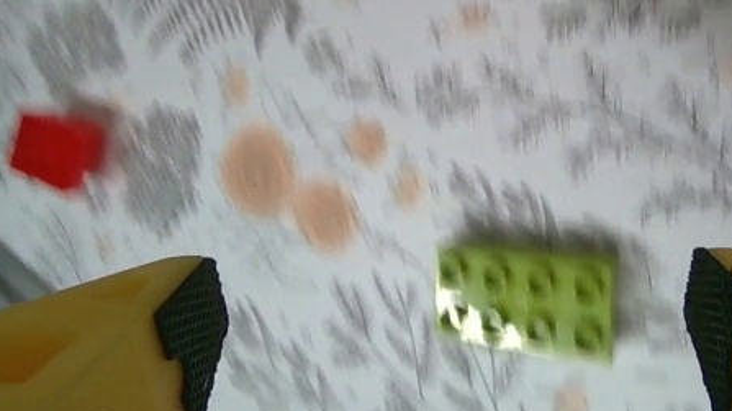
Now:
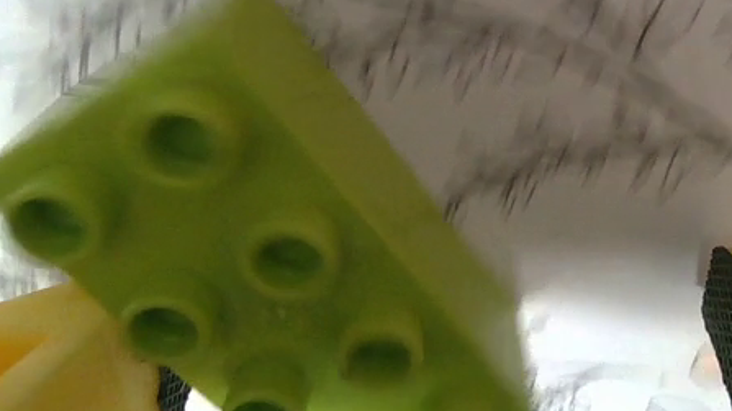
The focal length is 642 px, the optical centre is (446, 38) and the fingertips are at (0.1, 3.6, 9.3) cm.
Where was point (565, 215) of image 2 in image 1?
[693, 229]
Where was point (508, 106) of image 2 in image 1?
[669, 174]
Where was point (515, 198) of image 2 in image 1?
[672, 218]
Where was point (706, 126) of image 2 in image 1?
out of view
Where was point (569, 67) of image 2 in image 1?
[693, 162]
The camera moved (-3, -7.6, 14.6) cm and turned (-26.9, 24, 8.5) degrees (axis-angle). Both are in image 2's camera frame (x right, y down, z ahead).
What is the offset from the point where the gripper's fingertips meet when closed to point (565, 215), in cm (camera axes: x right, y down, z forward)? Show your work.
Same point in image 1: (693, 229)
Lens distortion: small
With the camera's turn undone = (693, 229) rotated by (26.9, -24, -8.5) degrees = (409, -101)
Disparity in y = -101 - 215 = -316 px
Pixels from centre = -101 - 38 = -139 px
Depth = (focal length × move down - pixels from centre × move ahead) / disparity = (642 × (-7.6) - (-139) × 14.6) / (-316) = (-4879.2 - (-2029.4)) / (-316) = -2849.8 / (-316) = 9.0 cm
Right of the camera = (x - centre x) × depth / focal length = (565 - 446) × 9.0 / 642 = 1.7 cm
Down from the camera = (y - centre y) × depth / focal length = (215 - 38) × 9.0 / 642 = 2.5 cm
From the fingertips = (right, down, depth) - fingertips = (1.7, 2.5, 9.0) - (0.1, 3.6, 9.3) = (1.6, -1.1, -0.3) cm
If I closed now, would that point be between the fingertips? maybe
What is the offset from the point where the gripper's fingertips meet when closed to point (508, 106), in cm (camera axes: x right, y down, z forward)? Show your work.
Same point in image 1: (669, 174)
Lens distortion: small
With the camera's turn undone = (669, 174) rotated by (26.9, -24, -8.5) degrees = (383, -150)
Disparity in y = -150 - 106 = -256 px
Pixels from centre = -150 - 38 = -188 px
Depth = (focal length × move down - pixels from centre × move ahead) / disparity = (642 × (-7.6) - (-188) × 14.6) / (-256) = (-4879.2 - (-2744.8)) / (-256) = -2134.4 / (-256) = 8.3 cm
Right of the camera = (x - centre x) × depth / focal length = (508 - 446) × 8.3 / 642 = 0.8 cm
Down from the camera = (y - centre y) × depth / focal length = (106 - 38) × 8.3 / 642 = 0.9 cm
From the fingertips = (right, down, depth) - fingertips = (0.8, 0.9, 8.3) - (0.1, 3.6, 9.3) = (0.7, -2.7, -1.0) cm
If I closed now, would that point be between the fingertips? no
